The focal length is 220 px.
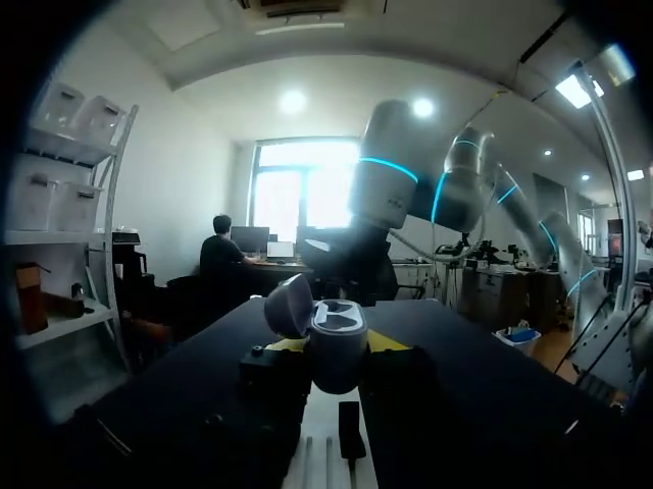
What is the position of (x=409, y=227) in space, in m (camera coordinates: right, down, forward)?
(1.047, -0.310, 2.937)

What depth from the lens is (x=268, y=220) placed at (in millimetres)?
3075

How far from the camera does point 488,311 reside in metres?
1.531

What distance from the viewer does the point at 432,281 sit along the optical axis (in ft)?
8.297

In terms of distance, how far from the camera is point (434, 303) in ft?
2.284

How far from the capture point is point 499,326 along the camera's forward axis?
1351mm

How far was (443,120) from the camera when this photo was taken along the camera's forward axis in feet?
7.285

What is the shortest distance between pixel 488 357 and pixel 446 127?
3.089 m

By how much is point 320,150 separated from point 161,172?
2237 mm

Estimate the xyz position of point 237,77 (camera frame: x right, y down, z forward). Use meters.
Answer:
(-1.018, -1.766, 1.500)

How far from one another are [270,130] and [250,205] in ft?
3.864

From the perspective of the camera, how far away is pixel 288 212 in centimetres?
306.1

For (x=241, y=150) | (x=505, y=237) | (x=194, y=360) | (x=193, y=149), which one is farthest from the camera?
(x=241, y=150)

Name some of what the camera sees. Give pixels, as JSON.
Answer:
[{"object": "case", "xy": [332, 341]}]

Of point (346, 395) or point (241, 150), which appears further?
point (241, 150)

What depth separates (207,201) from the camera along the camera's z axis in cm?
243.0

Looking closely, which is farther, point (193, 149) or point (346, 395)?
point (193, 149)

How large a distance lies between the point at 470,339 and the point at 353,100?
257.8 cm
